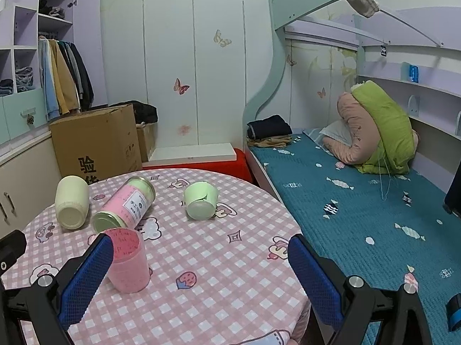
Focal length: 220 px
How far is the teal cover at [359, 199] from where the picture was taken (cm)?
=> 85.2 centimetres
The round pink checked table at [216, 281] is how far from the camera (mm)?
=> 265 millimetres
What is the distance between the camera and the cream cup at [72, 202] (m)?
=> 0.356 metres
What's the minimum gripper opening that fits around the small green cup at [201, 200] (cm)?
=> 5.8 centimetres
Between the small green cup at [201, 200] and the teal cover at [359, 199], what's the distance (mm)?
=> 918 millimetres
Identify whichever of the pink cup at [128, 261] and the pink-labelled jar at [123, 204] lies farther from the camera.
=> the pink-labelled jar
